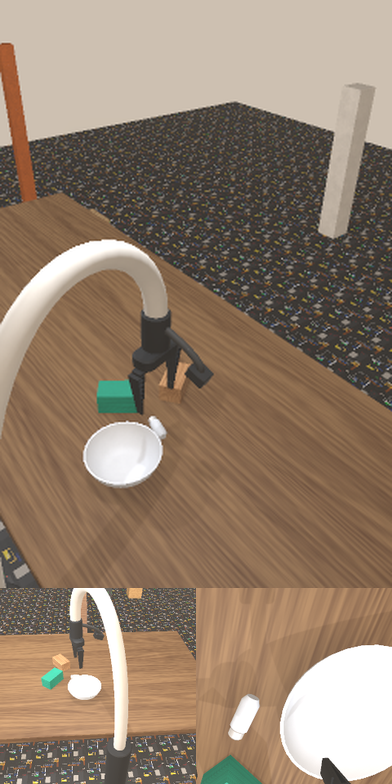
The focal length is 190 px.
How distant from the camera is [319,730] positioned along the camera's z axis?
0.243 meters

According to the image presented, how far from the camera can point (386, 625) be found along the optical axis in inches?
8.91

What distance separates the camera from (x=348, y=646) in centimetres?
22.4

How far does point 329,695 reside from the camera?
0.232 meters

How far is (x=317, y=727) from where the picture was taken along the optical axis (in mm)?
242

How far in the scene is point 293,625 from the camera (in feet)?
0.669

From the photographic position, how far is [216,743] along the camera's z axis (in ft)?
0.733

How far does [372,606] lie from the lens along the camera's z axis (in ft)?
0.712

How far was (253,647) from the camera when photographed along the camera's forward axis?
0.657ft
